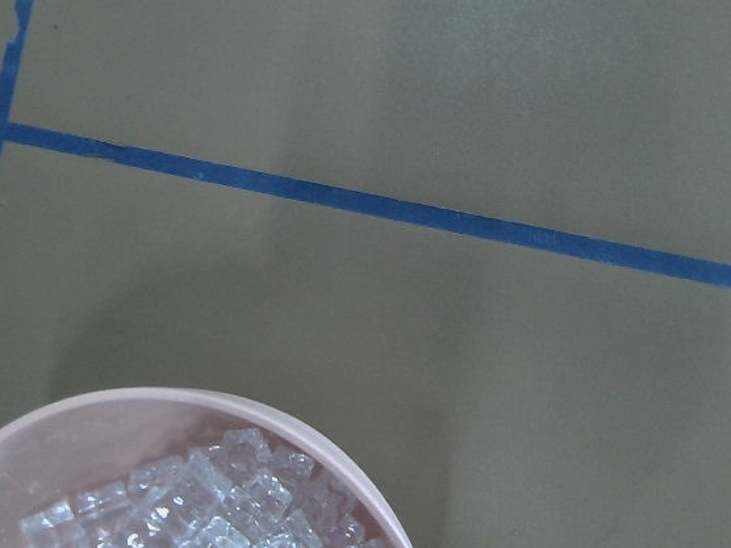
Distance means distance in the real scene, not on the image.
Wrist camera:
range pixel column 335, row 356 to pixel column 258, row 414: 96 mm
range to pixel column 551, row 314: 283 mm
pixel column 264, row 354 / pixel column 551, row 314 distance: 137 mm
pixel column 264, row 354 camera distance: 297 mm
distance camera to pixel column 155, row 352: 303 mm
